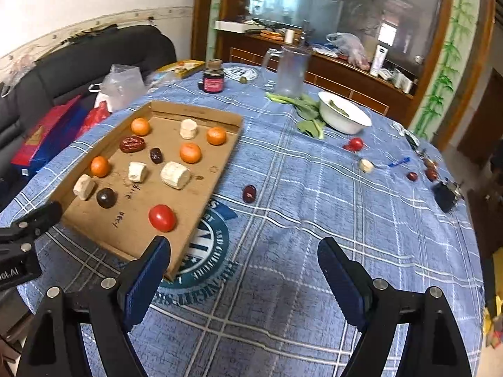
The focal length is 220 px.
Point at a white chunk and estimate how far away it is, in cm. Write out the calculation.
Pixel: (175, 175)
Endpoints: (163, 167), (187, 182)
Size in pixels = sqrt((187 - 163)^2 + (182 - 167)^2) = 28 px
Actual size: about 3.8 cm
Distance = focal length * actual size / size in pixels = 220 * 3.8 / 28 = 29.9 cm
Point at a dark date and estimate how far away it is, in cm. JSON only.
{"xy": [132, 144], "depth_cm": 32.2}
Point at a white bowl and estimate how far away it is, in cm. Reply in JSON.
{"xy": [333, 115], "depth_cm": 44.8}
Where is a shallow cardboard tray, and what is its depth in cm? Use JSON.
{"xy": [122, 229], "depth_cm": 23.2}
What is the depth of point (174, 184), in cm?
27.6
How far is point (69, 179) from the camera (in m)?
0.24
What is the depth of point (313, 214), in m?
0.29
